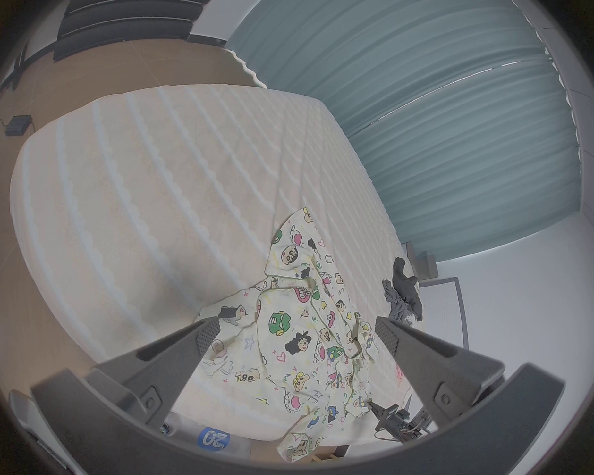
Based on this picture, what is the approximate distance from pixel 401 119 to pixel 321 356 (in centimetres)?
157.6

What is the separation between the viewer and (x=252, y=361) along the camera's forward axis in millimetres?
232

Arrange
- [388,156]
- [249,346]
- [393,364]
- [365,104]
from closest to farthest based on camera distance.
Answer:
[249,346], [393,364], [365,104], [388,156]

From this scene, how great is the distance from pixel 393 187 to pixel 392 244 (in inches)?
24.49

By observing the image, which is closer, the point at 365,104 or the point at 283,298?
the point at 283,298

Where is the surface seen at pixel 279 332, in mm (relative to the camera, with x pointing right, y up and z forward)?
(-33, -178, 283)

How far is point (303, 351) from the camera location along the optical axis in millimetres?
315

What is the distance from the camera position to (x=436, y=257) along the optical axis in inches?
63.44

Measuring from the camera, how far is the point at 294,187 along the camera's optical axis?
0.45 meters

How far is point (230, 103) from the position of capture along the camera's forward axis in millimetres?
368

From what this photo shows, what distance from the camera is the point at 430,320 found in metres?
1.14

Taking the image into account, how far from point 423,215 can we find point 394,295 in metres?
1.09

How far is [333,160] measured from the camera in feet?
2.38

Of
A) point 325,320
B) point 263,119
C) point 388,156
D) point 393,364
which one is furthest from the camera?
point 388,156

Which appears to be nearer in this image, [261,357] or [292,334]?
[261,357]

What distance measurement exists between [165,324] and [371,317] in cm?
65.1

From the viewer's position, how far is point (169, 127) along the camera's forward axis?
0.23 metres

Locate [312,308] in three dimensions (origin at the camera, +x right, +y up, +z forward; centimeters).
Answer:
(3.6, -16.7, 36.8)

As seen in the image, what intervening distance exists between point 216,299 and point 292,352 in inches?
7.48

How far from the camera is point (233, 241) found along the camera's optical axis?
0.28 meters

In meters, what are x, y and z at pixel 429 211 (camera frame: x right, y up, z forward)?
(1.286, 0.255, 1.330)

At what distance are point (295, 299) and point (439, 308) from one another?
1662 mm
